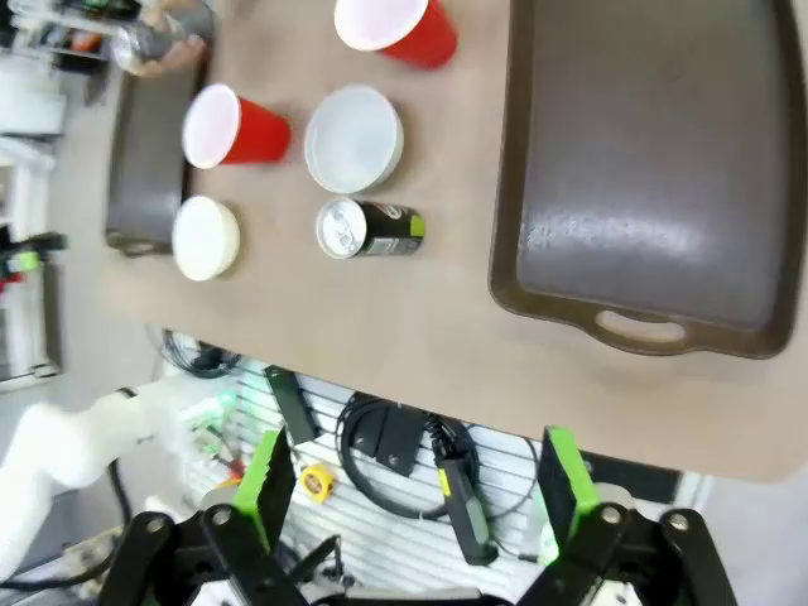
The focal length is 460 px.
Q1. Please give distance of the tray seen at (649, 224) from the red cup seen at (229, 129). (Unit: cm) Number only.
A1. 43.5

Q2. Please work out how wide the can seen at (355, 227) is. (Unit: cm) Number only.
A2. 4.6

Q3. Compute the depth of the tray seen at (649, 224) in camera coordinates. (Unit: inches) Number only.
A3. 14.1

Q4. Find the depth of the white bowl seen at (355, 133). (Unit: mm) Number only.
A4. 476

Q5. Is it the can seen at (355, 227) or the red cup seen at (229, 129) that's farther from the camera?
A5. red cup

